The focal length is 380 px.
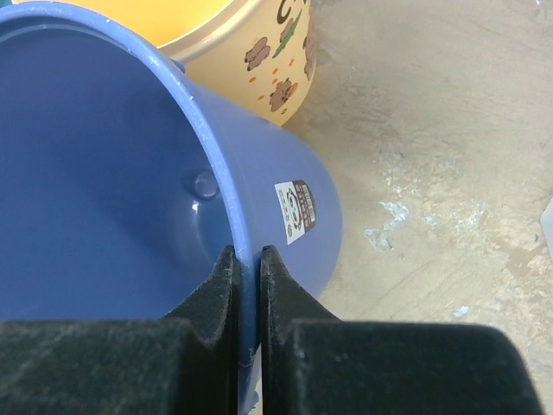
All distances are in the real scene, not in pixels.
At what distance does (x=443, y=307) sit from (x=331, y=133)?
0.759 ft

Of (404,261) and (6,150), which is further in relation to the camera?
(404,261)

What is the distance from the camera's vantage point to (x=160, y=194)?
0.958ft

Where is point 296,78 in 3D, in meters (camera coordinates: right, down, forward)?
(0.020, -0.134, 0.392)

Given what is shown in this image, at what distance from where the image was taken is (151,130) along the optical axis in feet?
0.854

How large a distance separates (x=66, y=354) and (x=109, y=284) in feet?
0.888

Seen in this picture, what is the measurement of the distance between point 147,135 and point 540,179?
396 mm

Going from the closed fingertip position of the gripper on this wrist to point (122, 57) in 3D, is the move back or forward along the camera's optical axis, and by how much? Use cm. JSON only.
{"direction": "forward", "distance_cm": 4.8}

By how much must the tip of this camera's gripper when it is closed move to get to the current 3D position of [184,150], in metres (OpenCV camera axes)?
(-0.059, -0.060, 0.129)

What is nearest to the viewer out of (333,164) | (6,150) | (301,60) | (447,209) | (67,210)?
(6,150)

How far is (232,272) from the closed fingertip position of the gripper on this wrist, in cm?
3.9

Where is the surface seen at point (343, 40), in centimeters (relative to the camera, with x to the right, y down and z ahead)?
(8.3, -20.8, 47.4)

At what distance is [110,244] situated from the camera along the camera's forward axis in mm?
281

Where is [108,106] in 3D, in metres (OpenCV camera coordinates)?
(-0.109, -0.065, 0.237)

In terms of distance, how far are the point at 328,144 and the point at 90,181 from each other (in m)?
0.281

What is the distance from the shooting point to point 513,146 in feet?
1.367

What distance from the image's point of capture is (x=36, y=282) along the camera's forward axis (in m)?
0.257

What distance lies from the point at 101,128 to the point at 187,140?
0.059 meters

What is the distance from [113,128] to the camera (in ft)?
0.825

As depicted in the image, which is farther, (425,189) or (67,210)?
(425,189)

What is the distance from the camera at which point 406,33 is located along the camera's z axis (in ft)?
1.506

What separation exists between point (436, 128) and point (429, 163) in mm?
42

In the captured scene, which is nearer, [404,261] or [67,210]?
[67,210]

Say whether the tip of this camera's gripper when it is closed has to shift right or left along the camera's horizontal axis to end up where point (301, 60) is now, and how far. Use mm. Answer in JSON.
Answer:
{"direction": "right", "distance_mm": 34}

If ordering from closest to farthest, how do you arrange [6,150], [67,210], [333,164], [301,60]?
1. [6,150]
2. [67,210]
3. [301,60]
4. [333,164]

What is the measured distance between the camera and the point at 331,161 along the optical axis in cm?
45.4

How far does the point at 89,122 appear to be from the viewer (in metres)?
0.242
